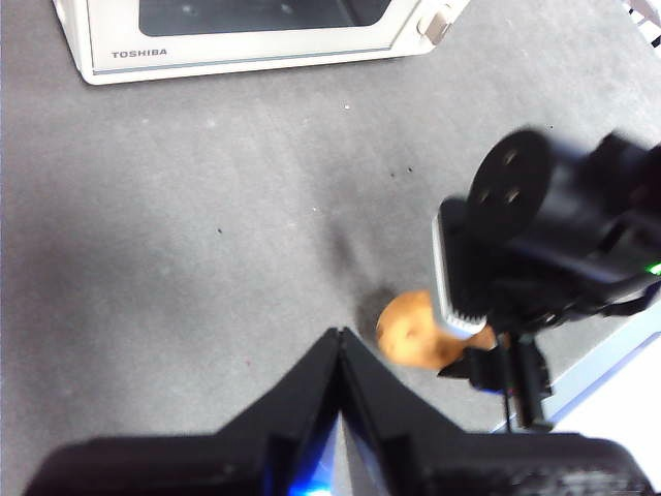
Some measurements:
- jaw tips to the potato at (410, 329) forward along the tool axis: 21.2 centimetres
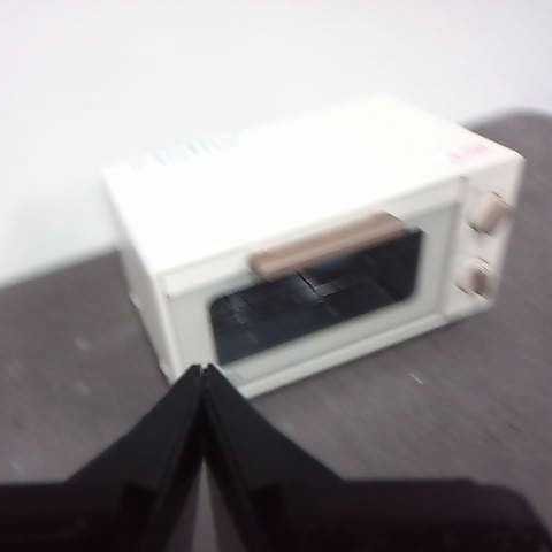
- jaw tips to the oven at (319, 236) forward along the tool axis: 32.2 centimetres
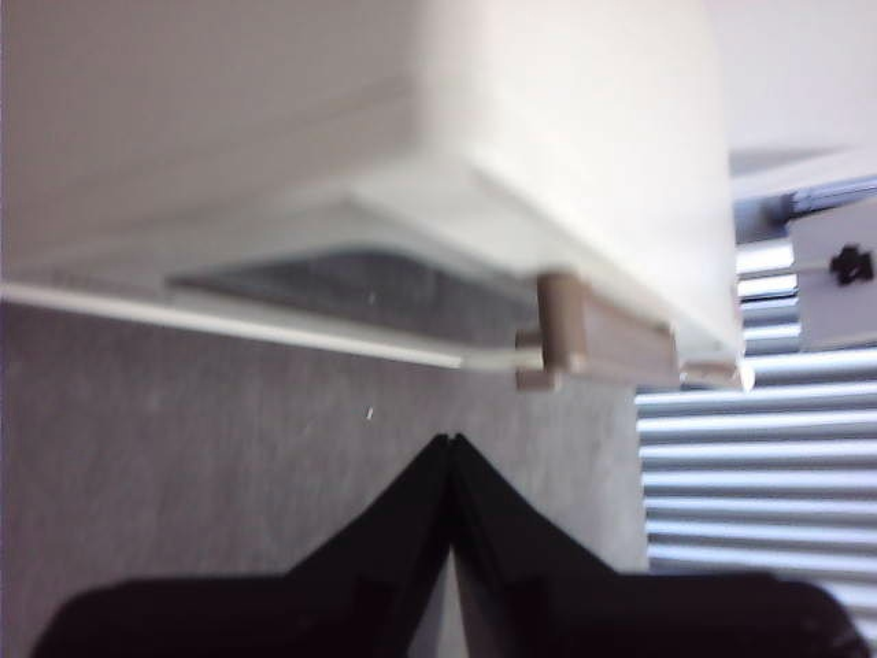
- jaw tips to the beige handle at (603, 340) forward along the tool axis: 7.2 centimetres
